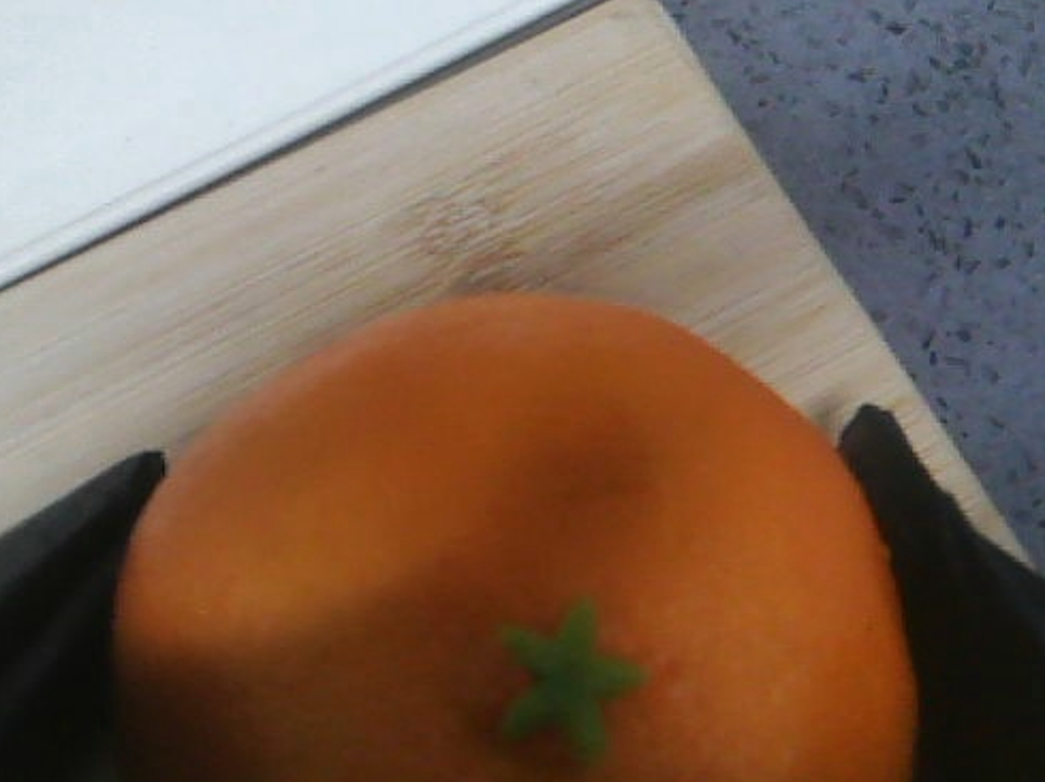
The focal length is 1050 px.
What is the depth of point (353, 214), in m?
0.149
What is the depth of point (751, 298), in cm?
14.5
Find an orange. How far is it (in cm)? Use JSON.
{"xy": [481, 468], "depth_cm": 7.9}
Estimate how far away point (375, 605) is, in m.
0.075
